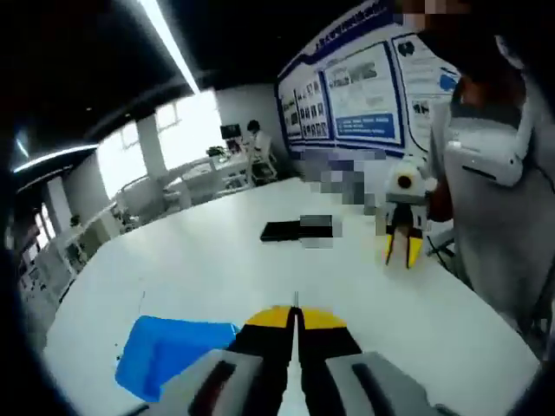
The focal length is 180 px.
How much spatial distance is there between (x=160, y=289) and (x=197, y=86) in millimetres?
4327

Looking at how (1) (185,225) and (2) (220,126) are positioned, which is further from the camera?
(2) (220,126)

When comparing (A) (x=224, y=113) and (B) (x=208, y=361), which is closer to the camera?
(B) (x=208, y=361)

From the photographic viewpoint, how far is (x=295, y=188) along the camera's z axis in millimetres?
734

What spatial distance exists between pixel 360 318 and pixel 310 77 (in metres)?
3.15

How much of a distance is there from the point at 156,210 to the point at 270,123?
3.69 metres

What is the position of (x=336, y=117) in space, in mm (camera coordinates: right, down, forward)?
(596, -1416, 2051)

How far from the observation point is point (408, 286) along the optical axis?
0.23 m

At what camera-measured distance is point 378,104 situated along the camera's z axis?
1332 millimetres

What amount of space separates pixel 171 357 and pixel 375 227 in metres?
0.47

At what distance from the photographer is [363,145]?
5.881 feet

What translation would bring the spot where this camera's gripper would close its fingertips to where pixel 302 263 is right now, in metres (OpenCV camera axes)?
(0.024, 0.021, 0.207)

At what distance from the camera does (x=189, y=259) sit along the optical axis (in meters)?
0.39

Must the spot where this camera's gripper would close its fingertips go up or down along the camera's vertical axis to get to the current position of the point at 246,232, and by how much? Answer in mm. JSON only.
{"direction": "up", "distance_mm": 30}

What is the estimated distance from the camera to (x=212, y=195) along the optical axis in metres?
1.89

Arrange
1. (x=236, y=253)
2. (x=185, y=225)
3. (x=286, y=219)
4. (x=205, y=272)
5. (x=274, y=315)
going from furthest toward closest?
(x=185, y=225)
(x=286, y=219)
(x=236, y=253)
(x=205, y=272)
(x=274, y=315)

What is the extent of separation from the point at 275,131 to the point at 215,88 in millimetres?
1996

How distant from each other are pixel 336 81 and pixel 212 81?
332.6 centimetres

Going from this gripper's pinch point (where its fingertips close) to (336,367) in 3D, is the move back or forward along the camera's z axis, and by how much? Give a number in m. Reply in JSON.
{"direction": "back", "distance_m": 0.075}

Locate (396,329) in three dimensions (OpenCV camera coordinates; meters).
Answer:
(0.136, 0.135, 0.177)

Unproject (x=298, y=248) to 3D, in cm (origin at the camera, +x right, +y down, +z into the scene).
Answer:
(1.7, 4.8, 37.4)

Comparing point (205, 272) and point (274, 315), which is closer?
point (274, 315)

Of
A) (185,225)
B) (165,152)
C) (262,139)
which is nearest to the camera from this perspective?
(185,225)

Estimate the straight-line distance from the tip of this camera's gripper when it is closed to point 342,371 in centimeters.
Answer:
8.0

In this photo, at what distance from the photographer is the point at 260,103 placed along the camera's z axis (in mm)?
3871

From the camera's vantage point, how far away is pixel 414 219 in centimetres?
24.8

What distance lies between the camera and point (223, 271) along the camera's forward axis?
1.114 ft
